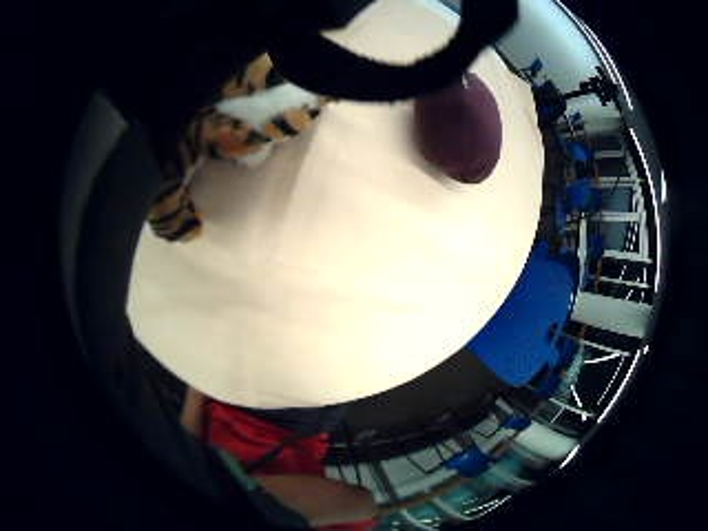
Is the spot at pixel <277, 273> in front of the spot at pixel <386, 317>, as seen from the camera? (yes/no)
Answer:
yes
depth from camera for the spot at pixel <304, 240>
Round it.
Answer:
around 14 cm
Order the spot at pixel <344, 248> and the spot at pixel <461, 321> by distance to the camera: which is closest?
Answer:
the spot at pixel <344, 248>
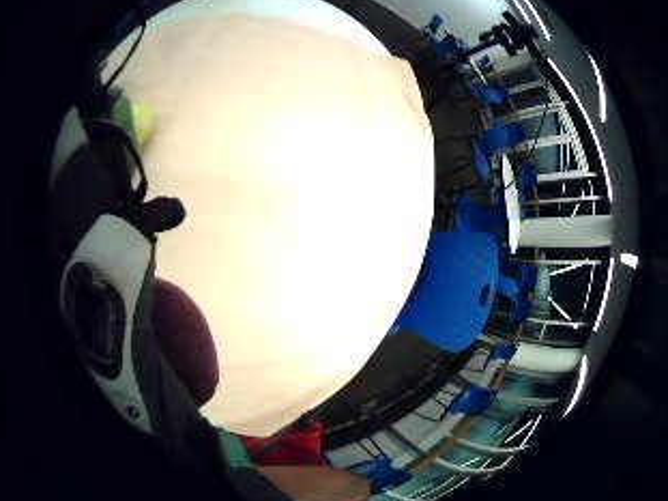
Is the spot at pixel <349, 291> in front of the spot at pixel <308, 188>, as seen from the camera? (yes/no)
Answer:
no
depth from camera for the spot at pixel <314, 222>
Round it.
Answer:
around 21 cm
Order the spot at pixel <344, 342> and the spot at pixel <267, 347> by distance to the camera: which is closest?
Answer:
the spot at pixel <267, 347>
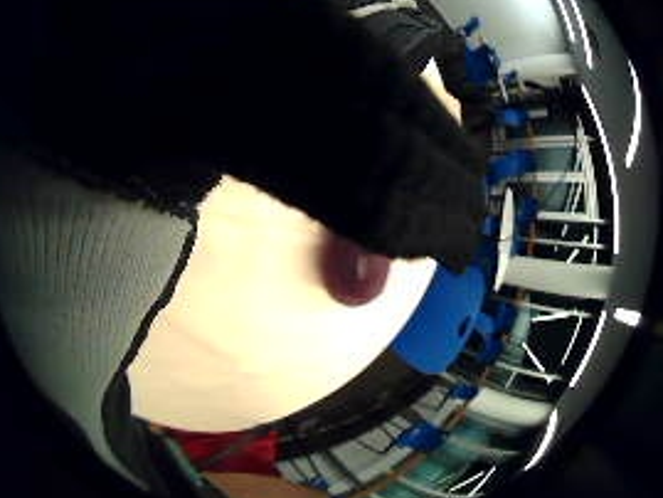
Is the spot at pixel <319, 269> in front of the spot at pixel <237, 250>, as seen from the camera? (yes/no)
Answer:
no
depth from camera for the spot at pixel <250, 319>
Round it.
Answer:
around 20 cm
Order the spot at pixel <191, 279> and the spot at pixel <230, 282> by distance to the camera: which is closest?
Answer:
the spot at pixel <191, 279>
